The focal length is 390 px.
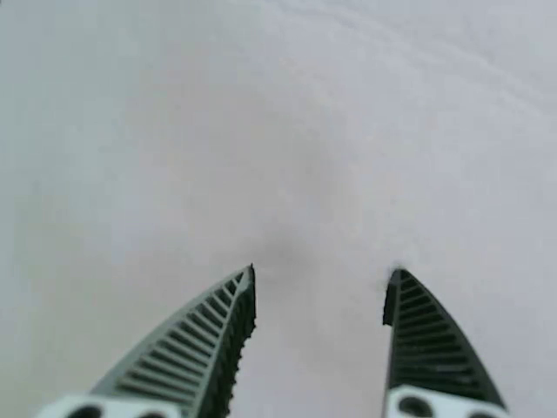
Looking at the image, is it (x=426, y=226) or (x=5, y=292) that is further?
(x=5, y=292)

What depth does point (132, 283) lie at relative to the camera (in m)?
0.210

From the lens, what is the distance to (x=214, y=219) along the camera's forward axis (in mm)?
195

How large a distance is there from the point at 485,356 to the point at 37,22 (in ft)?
0.920

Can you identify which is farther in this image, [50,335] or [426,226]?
[50,335]

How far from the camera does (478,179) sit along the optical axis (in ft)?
0.533

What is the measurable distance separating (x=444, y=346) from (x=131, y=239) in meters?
0.166

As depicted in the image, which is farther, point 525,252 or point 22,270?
point 22,270

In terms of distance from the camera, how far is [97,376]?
22.0 centimetres

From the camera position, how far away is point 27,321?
0.755 ft

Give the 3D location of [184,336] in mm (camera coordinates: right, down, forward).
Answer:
(-23, 31, 95)

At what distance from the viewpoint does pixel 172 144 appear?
19.9cm

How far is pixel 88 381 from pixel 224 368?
16.9 cm

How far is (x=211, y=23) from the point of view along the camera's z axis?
191 mm

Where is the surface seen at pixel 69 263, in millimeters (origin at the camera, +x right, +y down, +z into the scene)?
(-117, 30, 220)

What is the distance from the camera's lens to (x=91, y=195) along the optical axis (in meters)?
0.214

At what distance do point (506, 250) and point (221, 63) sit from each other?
152 mm

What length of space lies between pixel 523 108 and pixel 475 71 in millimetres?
24

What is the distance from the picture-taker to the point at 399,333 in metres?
0.098

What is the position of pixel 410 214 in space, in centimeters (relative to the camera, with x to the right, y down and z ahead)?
(5.7, 0.2, 17.0)

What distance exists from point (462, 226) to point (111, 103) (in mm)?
181
